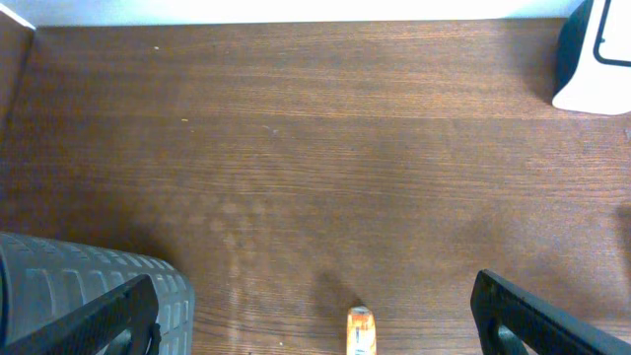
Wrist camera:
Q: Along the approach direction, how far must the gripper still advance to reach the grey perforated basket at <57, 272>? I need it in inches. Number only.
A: 2.6
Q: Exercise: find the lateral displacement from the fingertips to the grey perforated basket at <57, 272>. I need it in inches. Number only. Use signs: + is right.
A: -5.7
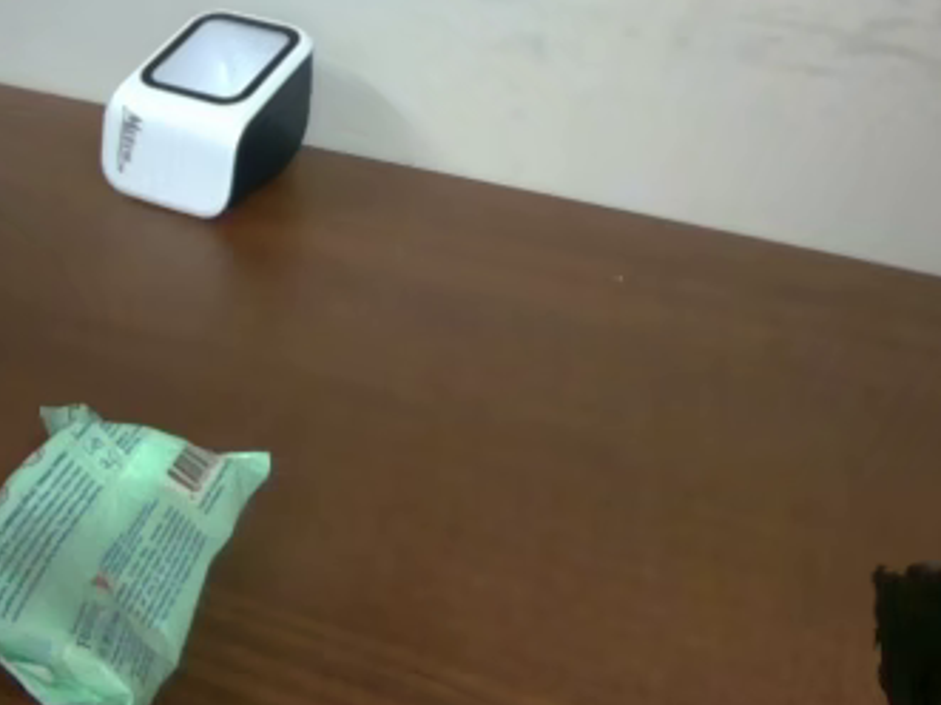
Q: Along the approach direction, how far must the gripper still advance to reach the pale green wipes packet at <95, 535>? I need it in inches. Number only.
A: 5.6
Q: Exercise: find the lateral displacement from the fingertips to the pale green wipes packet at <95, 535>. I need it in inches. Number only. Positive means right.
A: -3.6
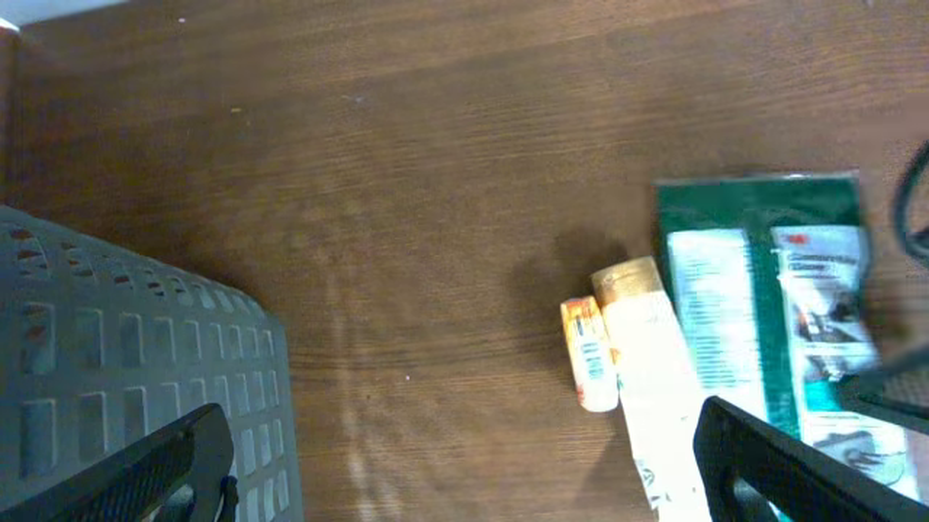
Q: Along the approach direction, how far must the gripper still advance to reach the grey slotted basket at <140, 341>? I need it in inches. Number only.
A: 4.5
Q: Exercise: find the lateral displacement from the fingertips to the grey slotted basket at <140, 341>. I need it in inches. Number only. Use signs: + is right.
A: -6.2
